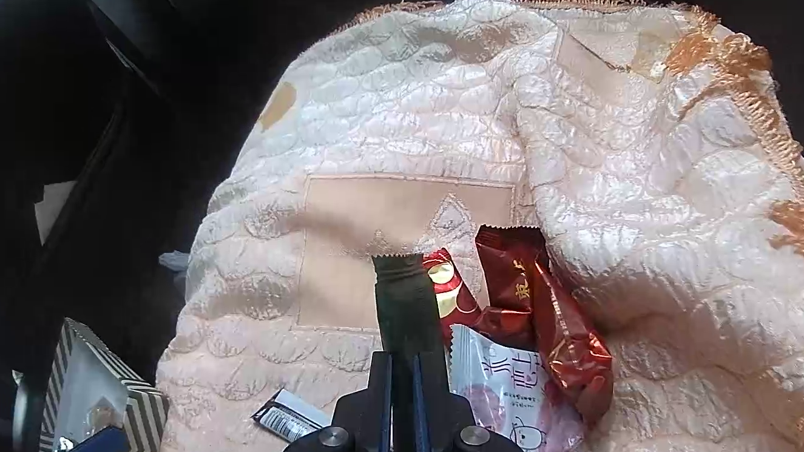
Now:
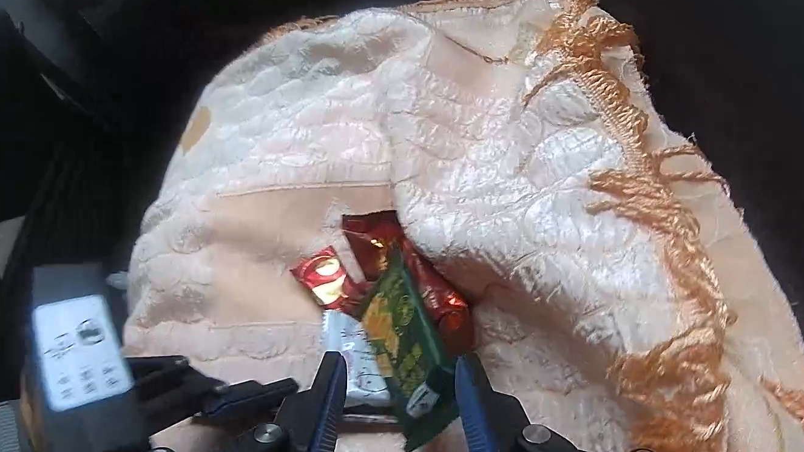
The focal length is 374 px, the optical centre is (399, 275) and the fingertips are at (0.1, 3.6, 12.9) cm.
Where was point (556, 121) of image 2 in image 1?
[714, 140]
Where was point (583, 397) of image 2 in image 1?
[737, 446]
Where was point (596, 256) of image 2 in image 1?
[789, 295]
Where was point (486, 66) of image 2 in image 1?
[609, 72]
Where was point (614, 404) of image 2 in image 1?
out of view
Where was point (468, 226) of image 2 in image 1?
[642, 245]
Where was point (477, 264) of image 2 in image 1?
[649, 289]
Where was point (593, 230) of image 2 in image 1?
[778, 265]
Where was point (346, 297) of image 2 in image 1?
[463, 312]
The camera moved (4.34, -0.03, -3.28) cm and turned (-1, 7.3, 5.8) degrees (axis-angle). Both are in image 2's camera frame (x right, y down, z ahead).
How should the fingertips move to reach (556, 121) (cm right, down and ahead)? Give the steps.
In image 1: (714, 140)
Lens distortion: too large to triangulate
Depth by eye ≈ 16.6 cm
Right of the camera ≈ 7.9 cm
Down from the camera ≈ -7.8 cm
Offset = (right, down, depth) − fingertips = (7.9, -7.8, 16.6) − (0.1, 3.6, 12.9) = (7.8, -11.4, 3.7) cm
Would the fingertips close on that exact spot? no
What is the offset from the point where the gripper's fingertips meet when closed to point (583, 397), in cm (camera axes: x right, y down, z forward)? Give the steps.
In image 1: (737, 446)
Lens distortion: too large to triangulate
Depth by eye ≈ 13.0 cm
Right of the camera ≈ 7.3 cm
Down from the camera ≈ 4.8 cm
Offset = (right, down, depth) − fingertips = (7.3, 4.8, 13.0) − (0.1, 3.6, 12.9) = (7.2, 1.2, 0.1) cm
Would the fingertips close on that exact spot? no
